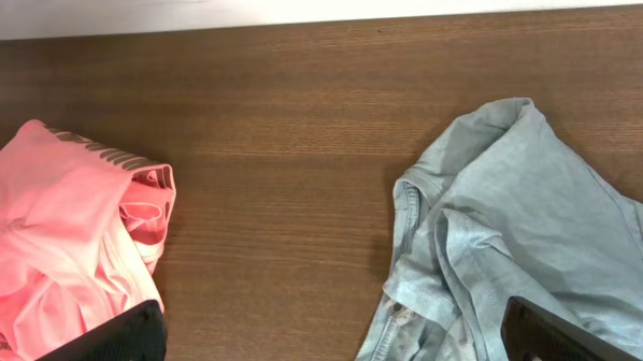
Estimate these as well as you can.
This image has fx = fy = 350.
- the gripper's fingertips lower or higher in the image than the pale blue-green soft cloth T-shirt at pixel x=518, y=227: Lower.
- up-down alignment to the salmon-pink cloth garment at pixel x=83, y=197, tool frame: Down by 56 mm.
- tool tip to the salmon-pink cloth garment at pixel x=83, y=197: 286 mm.
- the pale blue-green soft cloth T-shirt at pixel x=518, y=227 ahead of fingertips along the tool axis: 174 mm.
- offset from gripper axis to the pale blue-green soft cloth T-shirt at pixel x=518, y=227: Right by 150 mm; down by 78 mm.
